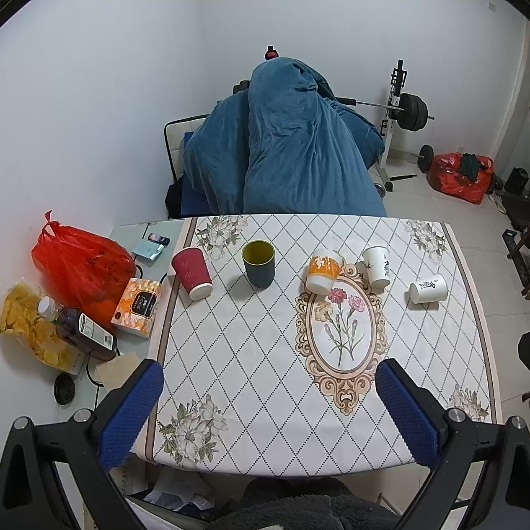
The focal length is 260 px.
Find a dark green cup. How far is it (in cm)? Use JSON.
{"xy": [258, 252], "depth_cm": 58.3}
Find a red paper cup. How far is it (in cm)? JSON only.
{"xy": [188, 263], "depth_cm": 58.7}
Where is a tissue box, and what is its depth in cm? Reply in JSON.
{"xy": [135, 313], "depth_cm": 54.6}
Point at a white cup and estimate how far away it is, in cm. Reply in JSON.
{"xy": [375, 258], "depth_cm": 58.3}
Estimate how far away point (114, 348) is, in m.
0.54
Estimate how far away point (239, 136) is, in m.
0.85
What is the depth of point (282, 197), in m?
0.83
